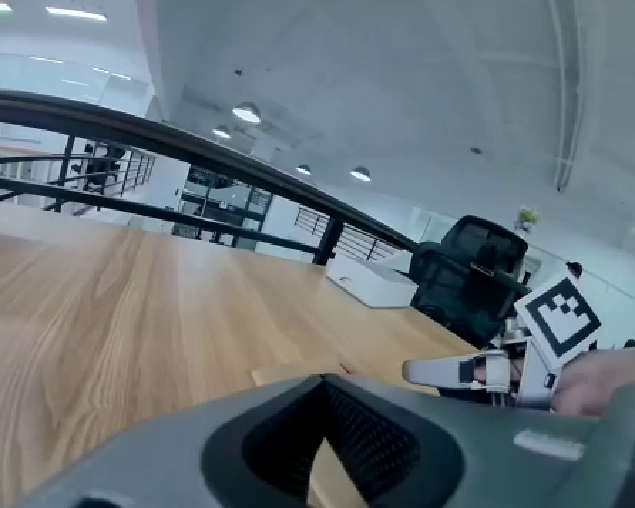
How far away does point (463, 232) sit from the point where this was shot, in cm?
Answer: Maybe 78.4 centimetres.
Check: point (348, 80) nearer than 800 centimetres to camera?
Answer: yes
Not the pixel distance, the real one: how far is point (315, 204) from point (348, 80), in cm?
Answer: I get 425.0 centimetres.
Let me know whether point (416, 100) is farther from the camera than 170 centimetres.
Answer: yes
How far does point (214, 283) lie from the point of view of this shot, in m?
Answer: Its depth is about 0.351 metres.
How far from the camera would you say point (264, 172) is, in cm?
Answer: Close to 64.8 centimetres.
